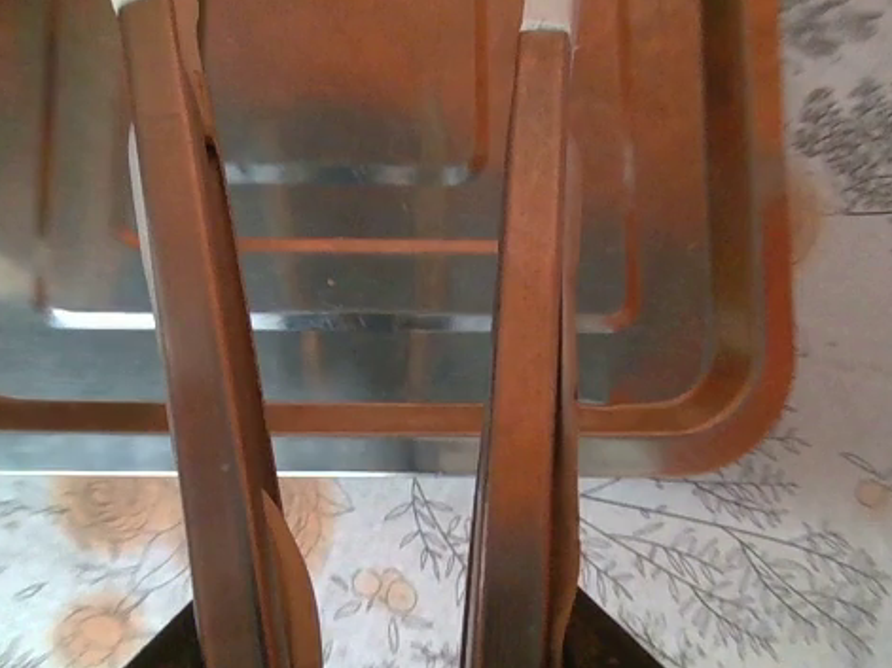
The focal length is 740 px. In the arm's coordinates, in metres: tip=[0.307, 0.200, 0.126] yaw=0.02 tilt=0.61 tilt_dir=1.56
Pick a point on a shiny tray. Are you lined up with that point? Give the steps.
Shiny tray: at (356, 25)
Spot straight below the gripper: (374, 535)
Offset right in the image ≈ -0.004 m
Offset up in the image ≈ 0.152 m
Image right, in the arm's axes = (cos(yaw), sin(yaw)) = (cos(0.02), sin(0.02)) = (1.000, 0.020)
Image up, in the arm's axes = (-sin(yaw), cos(yaw)) = (-0.020, 1.000)
Move = offset right * image right + offset up * image up = -0.004 * (1.000, 0.020) + 0.152 * (-0.020, 1.000) = (-0.007, 0.152) m
Target = tip + move = (0.307, 0.200) + (-0.007, 0.152) = (0.300, 0.352) m
Length of the move = sqrt((-0.007)^2 + 0.152^2) = 0.152 m
Lined up (within 0.02 m)? 0.152 >= 0.02, so no
